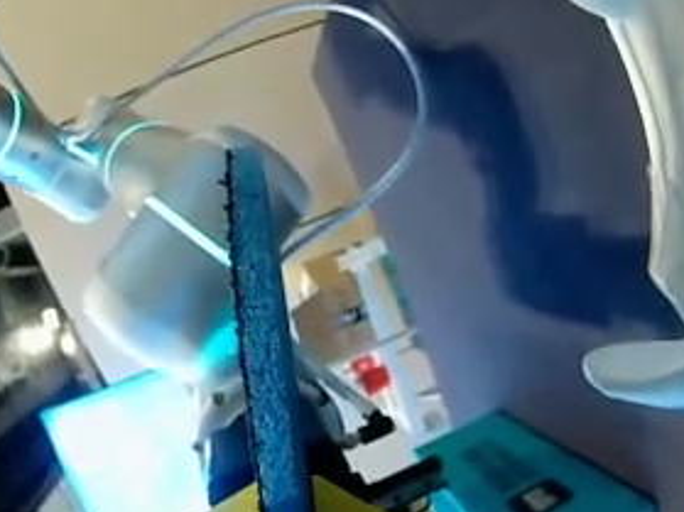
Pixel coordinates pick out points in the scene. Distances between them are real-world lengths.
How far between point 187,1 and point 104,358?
5.394 feet

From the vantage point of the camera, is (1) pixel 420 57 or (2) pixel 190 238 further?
(1) pixel 420 57

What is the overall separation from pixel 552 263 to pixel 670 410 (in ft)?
0.552

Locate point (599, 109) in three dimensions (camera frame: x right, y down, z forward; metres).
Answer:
(0.170, -0.097, 0.302)

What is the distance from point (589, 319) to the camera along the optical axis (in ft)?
1.336

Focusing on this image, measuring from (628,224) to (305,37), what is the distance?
81.04 inches

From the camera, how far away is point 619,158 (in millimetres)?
303

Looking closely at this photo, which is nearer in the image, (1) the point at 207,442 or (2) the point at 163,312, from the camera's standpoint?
(1) the point at 207,442

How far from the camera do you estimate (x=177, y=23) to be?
78.48 inches

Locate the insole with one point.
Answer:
(263, 395)

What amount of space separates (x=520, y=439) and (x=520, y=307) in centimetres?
18.6

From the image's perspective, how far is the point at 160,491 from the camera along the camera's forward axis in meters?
1.406

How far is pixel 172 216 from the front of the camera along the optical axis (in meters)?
0.323

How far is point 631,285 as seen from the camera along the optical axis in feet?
1.103

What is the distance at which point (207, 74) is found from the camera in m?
2.044

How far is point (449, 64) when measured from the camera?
0.468 meters

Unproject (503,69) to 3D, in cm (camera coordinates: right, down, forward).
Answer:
(13.3, -15.2, 39.0)

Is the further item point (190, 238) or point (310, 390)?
point (190, 238)
